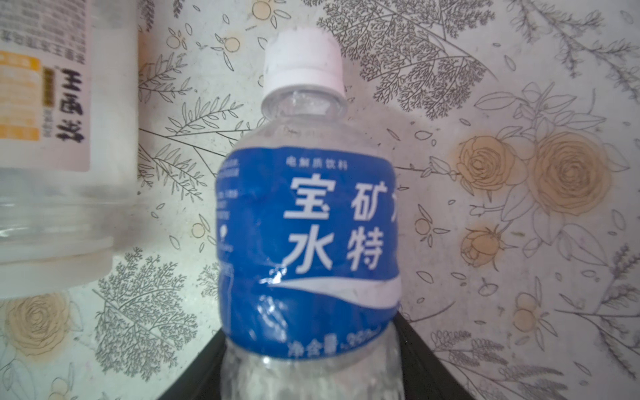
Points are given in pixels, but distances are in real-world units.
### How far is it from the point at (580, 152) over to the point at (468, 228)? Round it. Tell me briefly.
About 0.07 meters apart.

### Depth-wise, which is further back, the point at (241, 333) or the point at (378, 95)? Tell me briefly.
I'd go with the point at (378, 95).

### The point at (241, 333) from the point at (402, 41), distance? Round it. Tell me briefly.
I'd say 0.14 meters.

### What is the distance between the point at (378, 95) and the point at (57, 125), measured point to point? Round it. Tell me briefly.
I get 0.13 meters.

